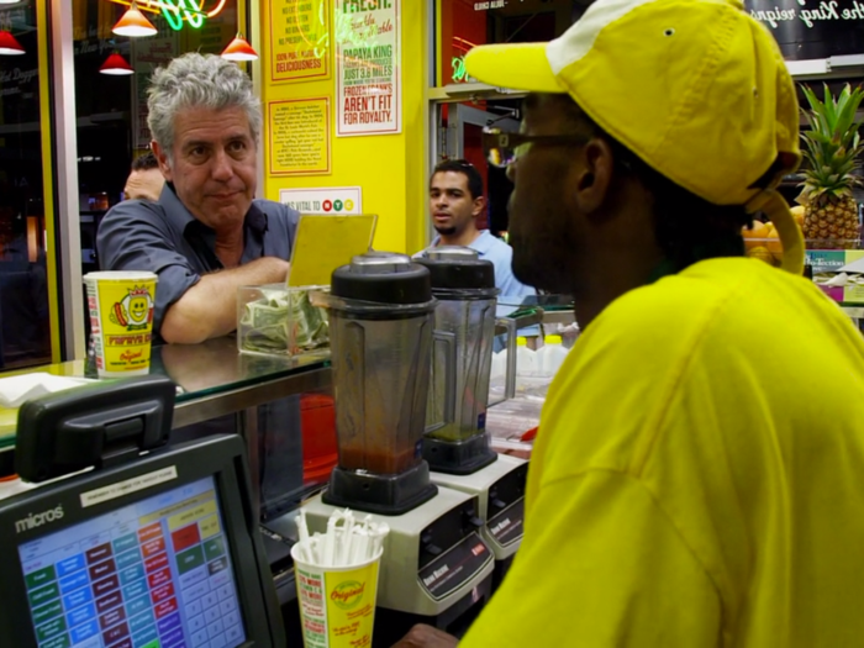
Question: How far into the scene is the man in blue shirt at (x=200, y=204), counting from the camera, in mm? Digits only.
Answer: 2461

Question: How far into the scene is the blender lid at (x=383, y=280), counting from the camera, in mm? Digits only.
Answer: 1708

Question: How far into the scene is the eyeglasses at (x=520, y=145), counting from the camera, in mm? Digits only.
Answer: 1473

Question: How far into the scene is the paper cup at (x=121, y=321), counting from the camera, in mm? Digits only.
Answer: 1716

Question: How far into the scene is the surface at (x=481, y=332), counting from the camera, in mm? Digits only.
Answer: 1981

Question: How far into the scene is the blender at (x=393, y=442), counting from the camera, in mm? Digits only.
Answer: 1769

